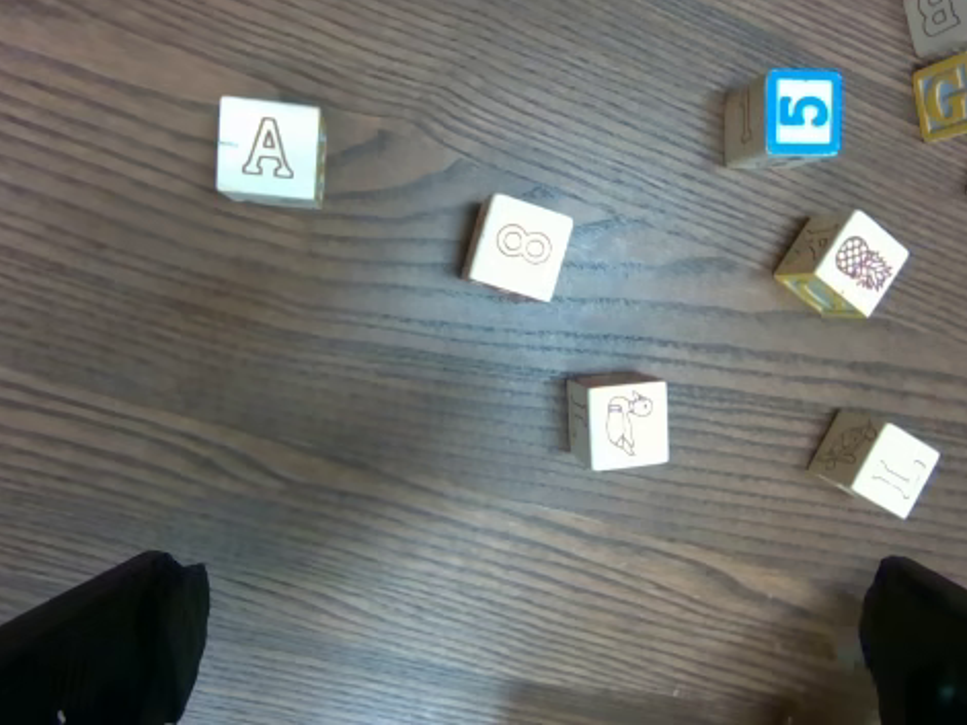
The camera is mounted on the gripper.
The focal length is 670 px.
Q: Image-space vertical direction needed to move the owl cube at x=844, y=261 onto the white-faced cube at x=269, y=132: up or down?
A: Up.
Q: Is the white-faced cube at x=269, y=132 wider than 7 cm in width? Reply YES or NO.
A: NO.
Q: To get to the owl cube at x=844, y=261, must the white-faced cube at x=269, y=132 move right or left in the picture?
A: Right.
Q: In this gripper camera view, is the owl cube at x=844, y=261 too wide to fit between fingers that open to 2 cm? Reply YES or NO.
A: YES.
